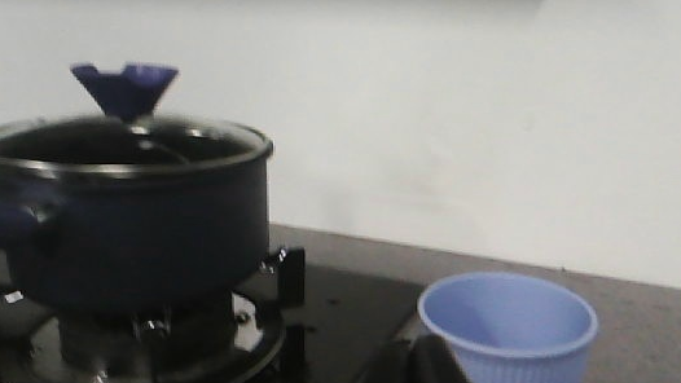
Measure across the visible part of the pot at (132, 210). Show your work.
Actual size ≈ 15.5 cm
Edge pixels: (133, 66), (133, 313)
Size in pixels = 313 − 66 = 247 px
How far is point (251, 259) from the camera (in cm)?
41.3
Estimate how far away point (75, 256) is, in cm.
34.6
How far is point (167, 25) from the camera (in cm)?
67.4
